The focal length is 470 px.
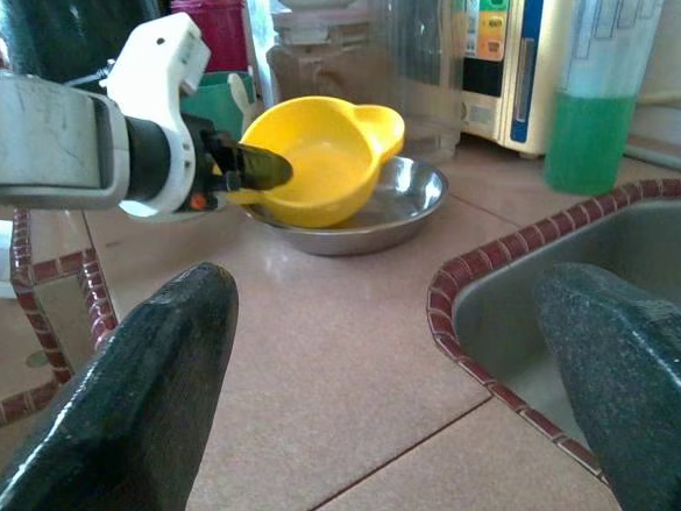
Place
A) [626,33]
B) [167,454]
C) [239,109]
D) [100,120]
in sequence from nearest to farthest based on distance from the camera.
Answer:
[167,454]
[100,120]
[626,33]
[239,109]

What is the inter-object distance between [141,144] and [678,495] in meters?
0.252

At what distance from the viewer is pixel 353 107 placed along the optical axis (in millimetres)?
361

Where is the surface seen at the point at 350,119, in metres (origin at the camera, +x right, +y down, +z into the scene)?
(0.008, -0.105, 0.362)

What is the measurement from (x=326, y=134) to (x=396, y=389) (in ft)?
0.739

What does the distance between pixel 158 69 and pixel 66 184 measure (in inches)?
3.74

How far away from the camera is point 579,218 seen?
0.367 m

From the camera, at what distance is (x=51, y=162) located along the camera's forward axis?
0.668ft

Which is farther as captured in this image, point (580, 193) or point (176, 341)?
point (580, 193)

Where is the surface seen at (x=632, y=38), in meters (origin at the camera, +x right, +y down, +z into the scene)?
(0.208, -0.154, 0.327)

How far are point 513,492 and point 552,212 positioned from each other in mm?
254

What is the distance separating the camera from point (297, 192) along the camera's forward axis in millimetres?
352

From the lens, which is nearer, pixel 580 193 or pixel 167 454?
pixel 167 454

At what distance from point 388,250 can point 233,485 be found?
190 millimetres

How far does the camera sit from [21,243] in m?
0.390

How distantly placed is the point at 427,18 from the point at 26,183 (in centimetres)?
36.6

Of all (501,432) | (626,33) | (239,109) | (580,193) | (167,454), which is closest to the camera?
(167,454)

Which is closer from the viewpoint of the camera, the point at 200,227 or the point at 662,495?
the point at 662,495

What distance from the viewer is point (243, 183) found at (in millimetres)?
301

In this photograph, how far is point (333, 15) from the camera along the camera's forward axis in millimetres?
451

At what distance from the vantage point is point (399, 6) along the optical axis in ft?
1.415

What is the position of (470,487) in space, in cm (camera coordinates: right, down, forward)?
(5.1, 9.1, 18.0)

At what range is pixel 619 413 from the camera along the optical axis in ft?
0.236
